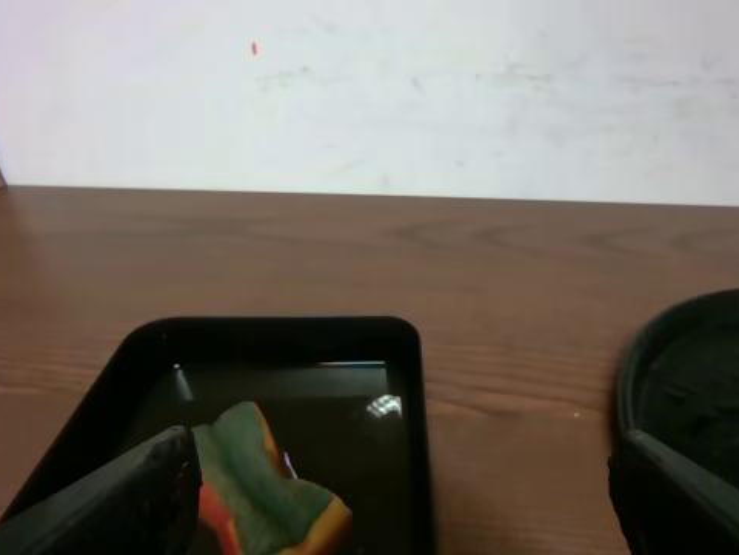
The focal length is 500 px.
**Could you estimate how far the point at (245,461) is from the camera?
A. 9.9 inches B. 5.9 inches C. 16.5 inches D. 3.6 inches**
A

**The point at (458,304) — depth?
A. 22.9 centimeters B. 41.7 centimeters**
B

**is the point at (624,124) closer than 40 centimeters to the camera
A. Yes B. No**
B

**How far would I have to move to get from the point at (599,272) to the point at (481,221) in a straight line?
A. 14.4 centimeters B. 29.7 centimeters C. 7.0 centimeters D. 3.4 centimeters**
A

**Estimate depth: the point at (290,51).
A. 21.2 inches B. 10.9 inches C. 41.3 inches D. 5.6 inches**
A

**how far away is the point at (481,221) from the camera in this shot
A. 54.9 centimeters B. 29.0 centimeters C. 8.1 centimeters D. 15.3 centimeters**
A

